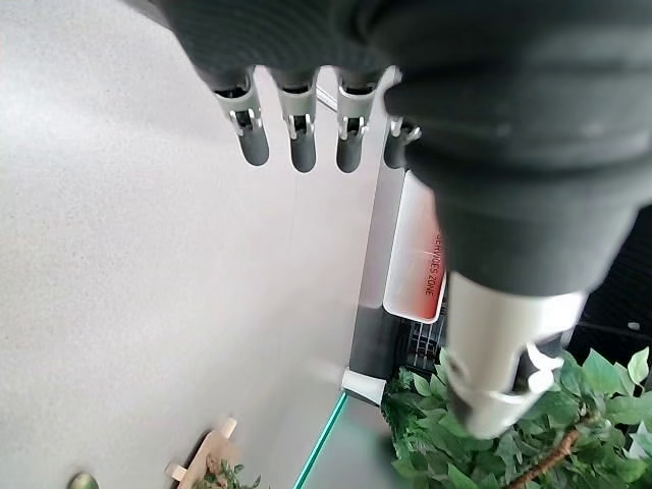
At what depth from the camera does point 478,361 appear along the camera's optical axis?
0.239 feet

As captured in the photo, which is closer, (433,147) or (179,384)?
(433,147)

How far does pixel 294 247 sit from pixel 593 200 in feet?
3.165

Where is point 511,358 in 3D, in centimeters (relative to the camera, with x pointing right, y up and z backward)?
(3.8, -2.0, -6.8)

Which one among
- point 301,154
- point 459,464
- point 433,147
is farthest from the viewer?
point 459,464

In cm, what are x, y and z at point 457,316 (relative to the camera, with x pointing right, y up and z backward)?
(2.9, -1.2, -7.4)

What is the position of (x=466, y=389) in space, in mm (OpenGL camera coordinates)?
(33, -31, -78)

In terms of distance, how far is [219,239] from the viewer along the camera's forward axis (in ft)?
2.355

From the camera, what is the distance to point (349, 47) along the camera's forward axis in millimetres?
66

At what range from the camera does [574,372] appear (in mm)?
429

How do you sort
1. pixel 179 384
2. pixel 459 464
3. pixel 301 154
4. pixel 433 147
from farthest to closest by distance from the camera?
pixel 179 384 > pixel 459 464 > pixel 301 154 > pixel 433 147

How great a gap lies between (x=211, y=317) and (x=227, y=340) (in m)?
0.094

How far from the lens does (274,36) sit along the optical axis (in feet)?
0.227

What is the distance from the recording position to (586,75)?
0.150 ft

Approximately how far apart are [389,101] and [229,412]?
949mm

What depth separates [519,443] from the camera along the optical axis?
0.455m

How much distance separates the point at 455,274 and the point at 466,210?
16 mm

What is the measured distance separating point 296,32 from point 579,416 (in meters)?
0.546

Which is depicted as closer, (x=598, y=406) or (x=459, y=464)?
(x=598, y=406)

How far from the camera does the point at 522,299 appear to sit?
62mm

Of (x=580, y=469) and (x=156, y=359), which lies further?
(x=156, y=359)

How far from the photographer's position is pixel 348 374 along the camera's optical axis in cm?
182.3

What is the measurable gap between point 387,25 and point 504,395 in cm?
8.0
